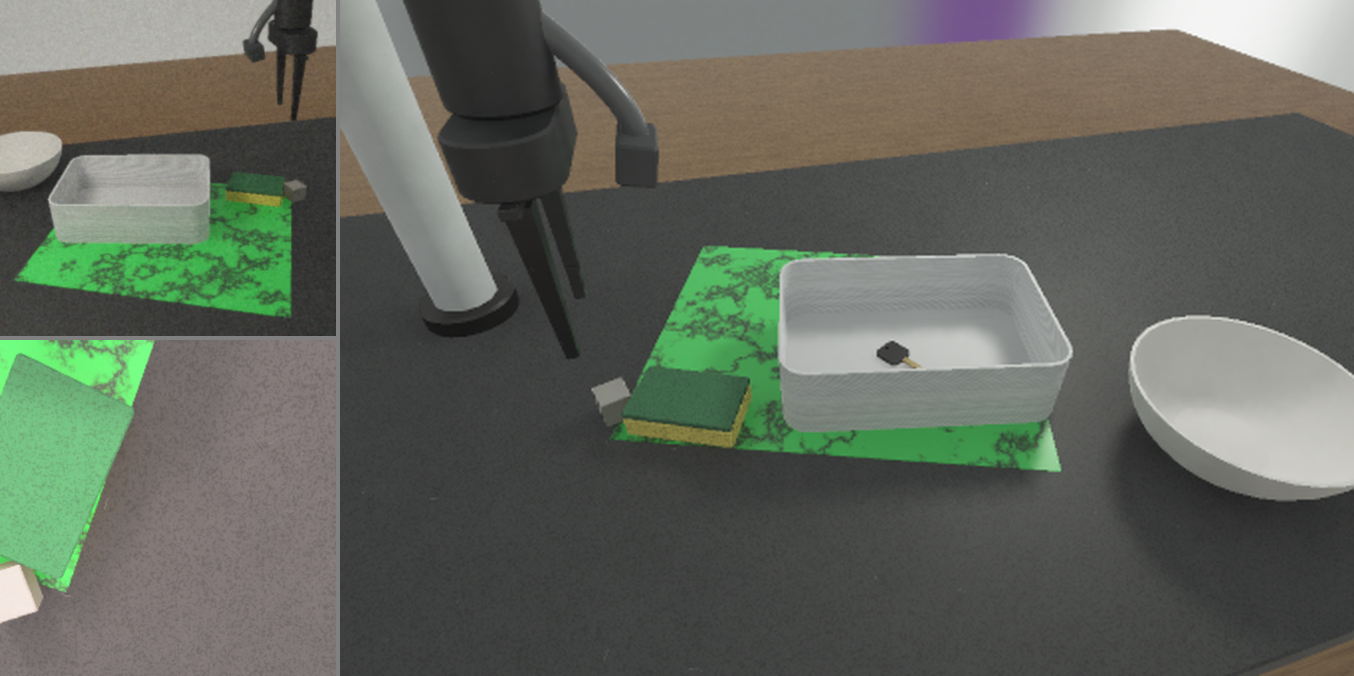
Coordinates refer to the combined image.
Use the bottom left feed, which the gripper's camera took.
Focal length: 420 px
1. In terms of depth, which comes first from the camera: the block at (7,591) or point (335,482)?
The block at (7,591).
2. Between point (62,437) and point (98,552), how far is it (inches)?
2.8 in.
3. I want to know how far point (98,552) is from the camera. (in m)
0.238 m.
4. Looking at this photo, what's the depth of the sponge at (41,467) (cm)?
20.2 cm.
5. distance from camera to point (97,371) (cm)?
22.9 cm.
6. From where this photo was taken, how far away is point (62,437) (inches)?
8.0 in.
